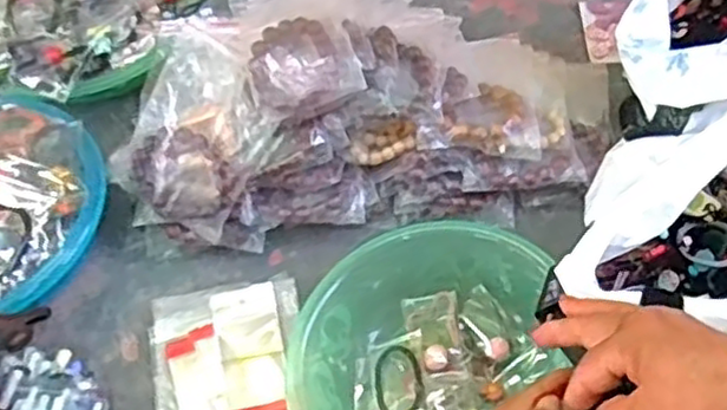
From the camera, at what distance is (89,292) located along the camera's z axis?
2.505ft

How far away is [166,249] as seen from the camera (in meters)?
0.77

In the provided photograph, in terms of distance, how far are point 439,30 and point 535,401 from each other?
0.44 m

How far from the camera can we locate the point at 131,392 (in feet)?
2.31

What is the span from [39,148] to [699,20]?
638 millimetres

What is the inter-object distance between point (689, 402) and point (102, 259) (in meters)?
0.58

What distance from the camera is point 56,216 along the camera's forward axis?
2.355 feet

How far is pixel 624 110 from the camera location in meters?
0.77

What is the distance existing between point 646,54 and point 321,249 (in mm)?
352

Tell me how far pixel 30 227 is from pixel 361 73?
296 millimetres

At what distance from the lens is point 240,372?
26.64 inches

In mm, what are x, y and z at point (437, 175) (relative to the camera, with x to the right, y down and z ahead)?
(71, -28, 722)

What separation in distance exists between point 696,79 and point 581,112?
0.400 feet

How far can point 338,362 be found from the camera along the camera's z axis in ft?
2.19

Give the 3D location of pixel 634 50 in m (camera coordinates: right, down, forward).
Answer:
(0.249, -0.142, 0.680)

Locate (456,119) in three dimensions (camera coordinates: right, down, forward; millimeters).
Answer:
(87, -77, 705)

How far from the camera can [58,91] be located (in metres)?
0.80

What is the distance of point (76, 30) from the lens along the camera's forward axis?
814mm
